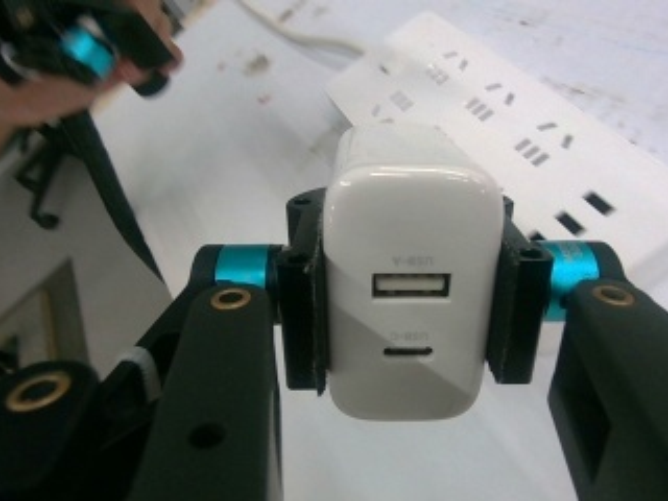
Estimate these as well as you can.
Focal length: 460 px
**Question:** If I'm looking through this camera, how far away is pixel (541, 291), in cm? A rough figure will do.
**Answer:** Looks like 8 cm.

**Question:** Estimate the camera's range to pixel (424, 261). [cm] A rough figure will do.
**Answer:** The depth is 9 cm.

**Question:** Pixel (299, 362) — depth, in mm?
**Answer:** I'd estimate 92 mm.

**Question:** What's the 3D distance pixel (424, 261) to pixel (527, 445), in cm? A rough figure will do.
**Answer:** roughly 13 cm

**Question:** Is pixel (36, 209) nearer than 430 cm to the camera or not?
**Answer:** yes

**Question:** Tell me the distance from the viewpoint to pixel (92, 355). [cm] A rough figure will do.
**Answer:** About 153 cm from the camera.

